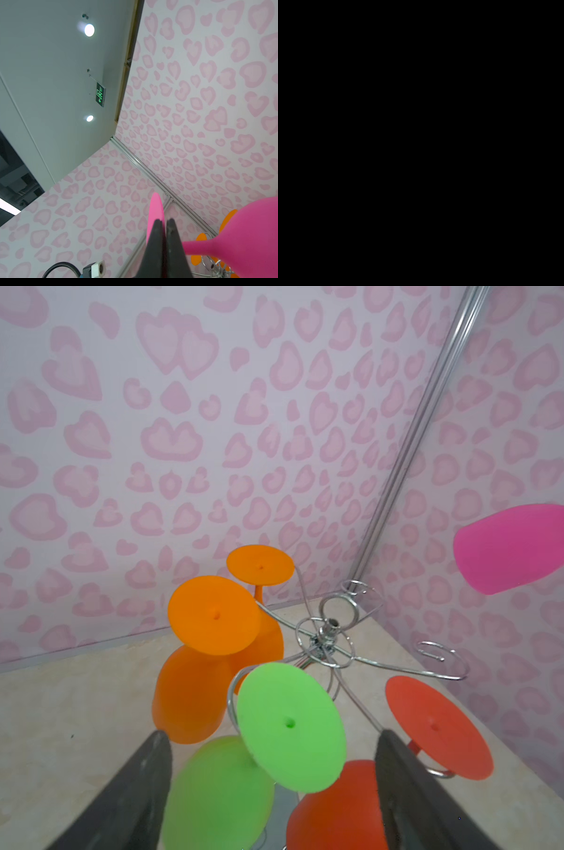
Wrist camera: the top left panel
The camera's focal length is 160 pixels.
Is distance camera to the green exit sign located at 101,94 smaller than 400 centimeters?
Yes
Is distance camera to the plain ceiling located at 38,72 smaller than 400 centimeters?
Yes
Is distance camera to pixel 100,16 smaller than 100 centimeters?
No
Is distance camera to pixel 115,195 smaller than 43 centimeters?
No
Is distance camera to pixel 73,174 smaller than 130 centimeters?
Yes
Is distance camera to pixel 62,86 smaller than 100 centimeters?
No
